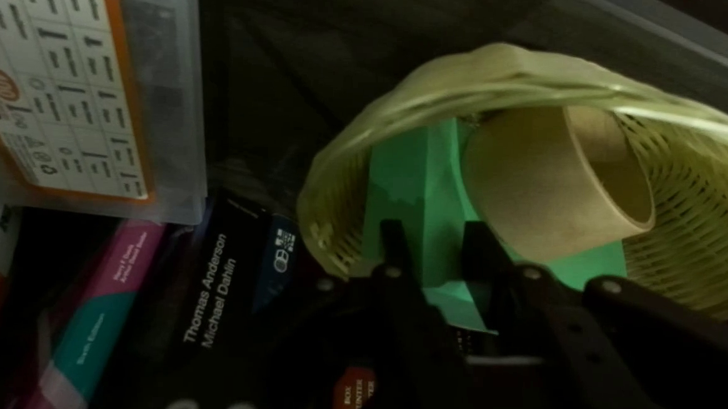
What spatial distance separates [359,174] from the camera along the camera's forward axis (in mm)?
185

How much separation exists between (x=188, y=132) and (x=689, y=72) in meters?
0.207

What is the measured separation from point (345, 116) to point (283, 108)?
2.8 cm

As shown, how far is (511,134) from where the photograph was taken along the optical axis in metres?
0.163

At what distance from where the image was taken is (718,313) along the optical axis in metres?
0.230

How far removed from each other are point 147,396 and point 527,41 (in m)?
0.209

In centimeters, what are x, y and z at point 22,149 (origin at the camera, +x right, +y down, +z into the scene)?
(-14.6, -2.3, 19.2)

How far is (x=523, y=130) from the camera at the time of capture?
0.160 m

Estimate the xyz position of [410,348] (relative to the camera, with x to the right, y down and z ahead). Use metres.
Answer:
(0.009, 0.028, 0.090)

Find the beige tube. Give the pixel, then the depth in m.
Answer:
[534, 184], 0.158 m

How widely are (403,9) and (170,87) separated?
0.292ft

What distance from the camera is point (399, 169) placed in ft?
0.559

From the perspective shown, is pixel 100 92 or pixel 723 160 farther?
pixel 723 160

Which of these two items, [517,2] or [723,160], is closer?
[517,2]

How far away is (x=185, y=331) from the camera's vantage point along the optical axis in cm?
21.0

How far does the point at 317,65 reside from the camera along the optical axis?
0.186 m

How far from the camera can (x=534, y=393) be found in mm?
88

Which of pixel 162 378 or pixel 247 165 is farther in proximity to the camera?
pixel 247 165

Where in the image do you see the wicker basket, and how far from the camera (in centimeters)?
(503,71), 11.9 centimeters
